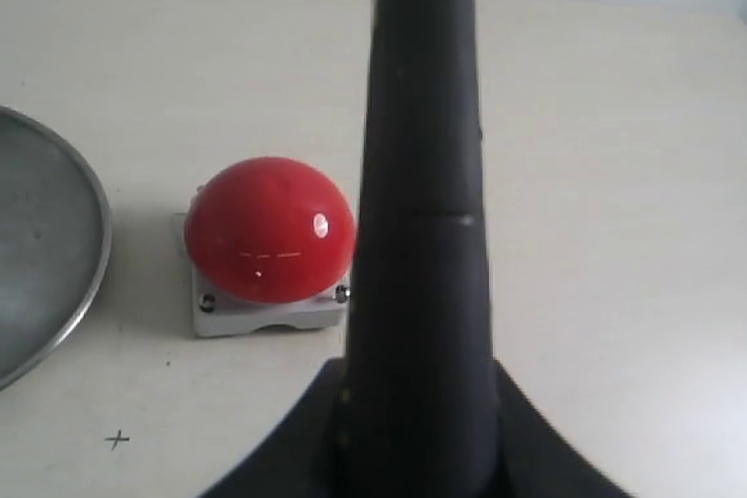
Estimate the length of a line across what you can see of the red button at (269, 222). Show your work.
Actual span ~ 7.7 cm
Edges: (269, 158), (269, 302)
Span in pixels = 302 - 158 = 144 px
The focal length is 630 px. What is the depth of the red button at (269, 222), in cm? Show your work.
Distance from the camera = focal length * actual span / span in pixels = 630 * 7.7 / 144 = 33.7 cm
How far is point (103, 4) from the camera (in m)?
0.474
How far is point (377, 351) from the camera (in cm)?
8.1
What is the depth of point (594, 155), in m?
0.543
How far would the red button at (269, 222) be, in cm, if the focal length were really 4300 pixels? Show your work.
Distance from the camera = focal length * actual span / span in pixels = 4300 * 7.7 / 144 = 229.9 cm
